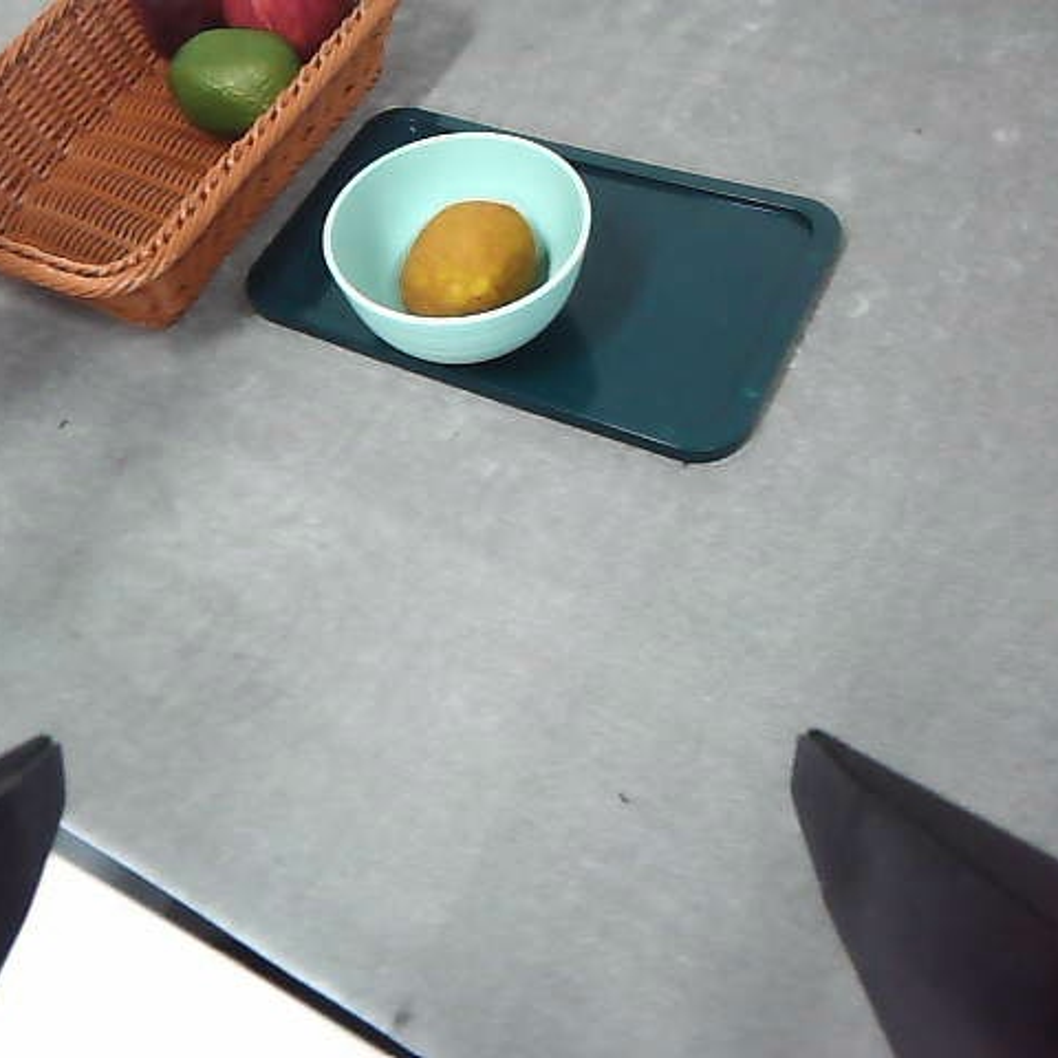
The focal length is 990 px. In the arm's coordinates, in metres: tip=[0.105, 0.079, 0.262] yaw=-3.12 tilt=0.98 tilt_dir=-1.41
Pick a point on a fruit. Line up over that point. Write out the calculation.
Fruit: at (470, 263)
Going straight down, the gripper lands at: (572, 1037)
Offset right in the image ≈ -0.020 m
Offset up in the image ≈ 0.300 m
Image right, in the arm's axes = (cos(yaw), sin(yaw)) = (cos(-3.12), sin(-3.12)) = (-1.000, -0.022)
Image up, in the arm's axes = (-sin(yaw), cos(yaw)) = (0.022, -1.000)
Move = offset right × image right + offset up × image up = -0.020 × (-1.000, -0.022) + 0.300 × (0.022, -1.000) = (0.027, -0.300) m
Target = tip + move = (0.105, 0.079) + (0.027, -0.300) = (0.132, -0.221) m
Distance to move = √(0.027² + (-0.300)²) = 0.301 m
Already lined up (within 0.02 m)? 0.301 ≥ 0.02, so no
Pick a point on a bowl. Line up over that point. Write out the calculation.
Bowl: at (382, 208)
Going straight down, the gripper lands at: (572, 1037)
Offset right in the image ≈ -0.061 m
Offset up in the image ≈ 0.344 m
Image right, in the arm's axes = (cos(yaw), sin(yaw)) = (cos(-3.12), sin(-3.12)) = (-1.000, -0.022)
Image up, in the arm's axes = (-sin(yaw), cos(yaw)) = (0.022, -1.000)
Move = offset right × image right + offset up × image up = -0.061 × (-1.000, -0.022) + 0.344 × (0.022, -1.000) = (0.069, -0.343) m
Target = tip + move = (0.105, 0.079) + (0.069, -0.343) = (0.174, -0.264) m
Distance to move = √(0.069² + (-0.343)²) = 0.350 m
Already lined up (within 0.02 m)? 0.350 ≥ 0.02, so no
